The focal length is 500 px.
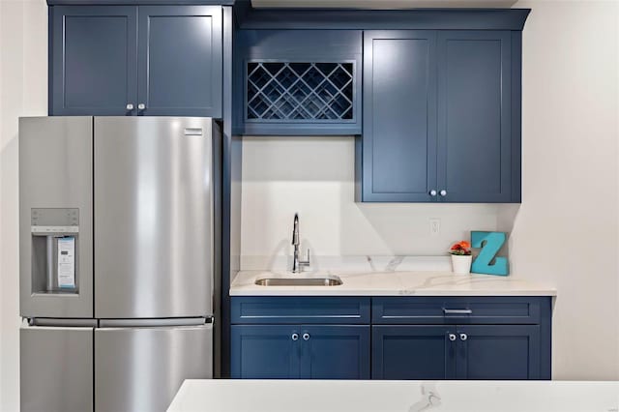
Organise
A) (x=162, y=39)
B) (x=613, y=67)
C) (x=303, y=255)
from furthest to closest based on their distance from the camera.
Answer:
(x=303, y=255) → (x=162, y=39) → (x=613, y=67)

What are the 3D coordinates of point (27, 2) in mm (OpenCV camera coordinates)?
(-1440, -1040, 2555)

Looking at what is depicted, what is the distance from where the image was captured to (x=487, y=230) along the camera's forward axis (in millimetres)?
3070

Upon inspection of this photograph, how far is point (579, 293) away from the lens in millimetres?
2254

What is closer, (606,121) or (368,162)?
(606,121)

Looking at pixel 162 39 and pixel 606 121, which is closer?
pixel 606 121

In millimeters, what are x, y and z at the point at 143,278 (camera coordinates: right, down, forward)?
(-735, 319, 2215)

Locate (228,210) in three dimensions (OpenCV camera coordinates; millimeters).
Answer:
(-400, 22, 2475)

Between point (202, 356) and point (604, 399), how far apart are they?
5.44 feet

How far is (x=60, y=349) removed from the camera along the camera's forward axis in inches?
87.4

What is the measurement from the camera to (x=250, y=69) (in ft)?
9.04

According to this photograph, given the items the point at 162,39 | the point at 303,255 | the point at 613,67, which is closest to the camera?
the point at 613,67

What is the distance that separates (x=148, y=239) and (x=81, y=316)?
454 mm

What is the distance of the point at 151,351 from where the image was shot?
2.21 meters

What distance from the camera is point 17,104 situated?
2.54 metres

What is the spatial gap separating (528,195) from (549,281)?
48 cm

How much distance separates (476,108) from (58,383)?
2.49 m

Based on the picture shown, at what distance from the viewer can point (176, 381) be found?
222cm

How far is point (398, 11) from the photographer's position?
2.71 m

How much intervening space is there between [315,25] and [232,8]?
0.50 m

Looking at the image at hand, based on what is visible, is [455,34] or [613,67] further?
[455,34]

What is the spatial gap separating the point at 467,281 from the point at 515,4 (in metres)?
1.58

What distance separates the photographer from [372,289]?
8.04ft
